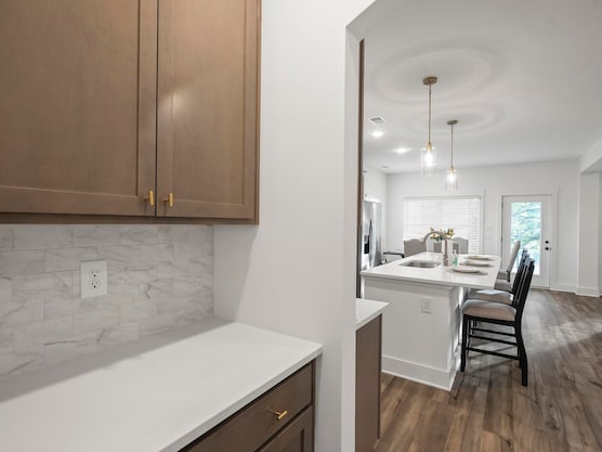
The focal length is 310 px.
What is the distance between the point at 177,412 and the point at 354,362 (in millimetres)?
709

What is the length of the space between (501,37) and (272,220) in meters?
2.16

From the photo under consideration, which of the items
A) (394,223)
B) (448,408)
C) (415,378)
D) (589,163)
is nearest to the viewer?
(448,408)

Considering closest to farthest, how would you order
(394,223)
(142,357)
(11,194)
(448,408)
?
(11,194) < (142,357) < (448,408) < (394,223)

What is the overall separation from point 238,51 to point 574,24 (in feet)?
7.34

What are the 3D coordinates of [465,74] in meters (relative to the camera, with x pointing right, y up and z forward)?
(1.44, 1.33, 2.69)

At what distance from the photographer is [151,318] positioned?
4.18 ft

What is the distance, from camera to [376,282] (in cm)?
291

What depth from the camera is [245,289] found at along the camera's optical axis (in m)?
1.41

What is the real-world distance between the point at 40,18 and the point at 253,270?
3.32 ft

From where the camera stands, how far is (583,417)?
210cm

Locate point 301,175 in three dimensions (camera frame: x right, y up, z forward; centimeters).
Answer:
(0, 20, 122)

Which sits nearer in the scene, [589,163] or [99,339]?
[99,339]

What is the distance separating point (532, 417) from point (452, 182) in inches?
122

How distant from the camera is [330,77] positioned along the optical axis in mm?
1140

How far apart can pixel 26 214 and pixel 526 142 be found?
5.99 metres

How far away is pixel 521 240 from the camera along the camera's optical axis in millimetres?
6561

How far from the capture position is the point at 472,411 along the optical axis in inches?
86.1

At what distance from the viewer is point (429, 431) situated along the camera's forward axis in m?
1.99

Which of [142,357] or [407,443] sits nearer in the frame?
[142,357]

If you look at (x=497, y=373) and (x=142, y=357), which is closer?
(x=142, y=357)

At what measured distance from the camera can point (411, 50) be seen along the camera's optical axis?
92.8 inches

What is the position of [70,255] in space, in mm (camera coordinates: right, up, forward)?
(-767, -97, 1053)
